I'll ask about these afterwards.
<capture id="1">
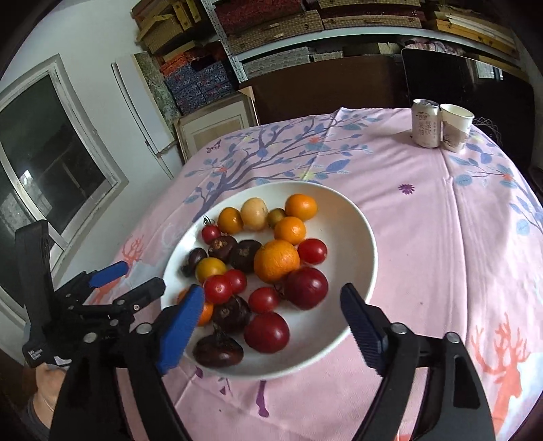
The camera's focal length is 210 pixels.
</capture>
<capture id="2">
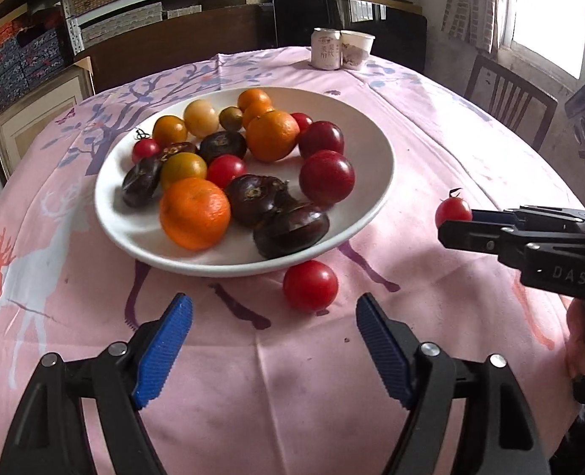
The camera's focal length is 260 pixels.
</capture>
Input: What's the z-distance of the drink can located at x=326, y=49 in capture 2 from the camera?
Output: Estimated at 420 mm.
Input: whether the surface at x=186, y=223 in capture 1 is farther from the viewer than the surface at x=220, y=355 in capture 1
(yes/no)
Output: Yes
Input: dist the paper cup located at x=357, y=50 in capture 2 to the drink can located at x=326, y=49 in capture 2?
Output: About 66 mm, straight-line.
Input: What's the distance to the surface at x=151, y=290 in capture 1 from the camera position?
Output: 151 mm from the camera.
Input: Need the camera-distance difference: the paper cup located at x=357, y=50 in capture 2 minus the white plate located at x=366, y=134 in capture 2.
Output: Around 201 mm, I think.
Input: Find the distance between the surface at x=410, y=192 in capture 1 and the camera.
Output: That's 251 mm.
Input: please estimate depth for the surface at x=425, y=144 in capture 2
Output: Its depth is about 272 mm.
